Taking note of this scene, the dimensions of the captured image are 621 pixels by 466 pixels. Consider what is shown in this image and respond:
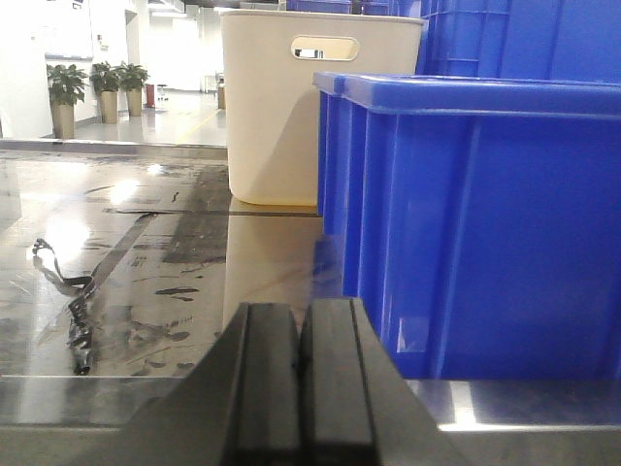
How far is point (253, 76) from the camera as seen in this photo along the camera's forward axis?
1.768ft

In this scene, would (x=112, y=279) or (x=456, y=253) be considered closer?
(x=456, y=253)

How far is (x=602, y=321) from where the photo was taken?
0.257 meters

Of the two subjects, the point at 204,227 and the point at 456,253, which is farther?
the point at 204,227

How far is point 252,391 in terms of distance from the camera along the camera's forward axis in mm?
80

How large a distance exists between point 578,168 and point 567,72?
0.477 metres

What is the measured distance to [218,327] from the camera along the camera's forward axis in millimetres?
319

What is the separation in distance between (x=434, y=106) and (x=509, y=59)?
1.564 ft

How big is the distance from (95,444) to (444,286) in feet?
0.583

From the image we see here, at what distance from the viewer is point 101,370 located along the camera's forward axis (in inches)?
10.73

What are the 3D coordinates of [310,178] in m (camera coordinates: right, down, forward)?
(0.015, -0.041, 0.573)

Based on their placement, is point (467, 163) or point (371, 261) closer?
point (467, 163)

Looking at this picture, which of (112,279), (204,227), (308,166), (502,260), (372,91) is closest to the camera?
(372,91)

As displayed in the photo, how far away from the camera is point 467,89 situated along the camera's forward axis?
0.684 ft

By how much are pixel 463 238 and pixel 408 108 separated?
0.072 metres

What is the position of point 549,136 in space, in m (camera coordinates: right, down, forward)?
(0.115, -0.035, 0.224)

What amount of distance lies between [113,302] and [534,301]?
27.3 cm

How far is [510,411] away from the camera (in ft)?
0.773

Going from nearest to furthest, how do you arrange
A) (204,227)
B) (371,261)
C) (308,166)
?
(371,261) < (204,227) < (308,166)

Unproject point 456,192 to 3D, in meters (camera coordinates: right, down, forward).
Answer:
(0.075, -0.009, 0.231)

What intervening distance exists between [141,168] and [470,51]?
508 mm

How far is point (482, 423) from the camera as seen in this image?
8.86 inches

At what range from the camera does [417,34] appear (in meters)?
0.560
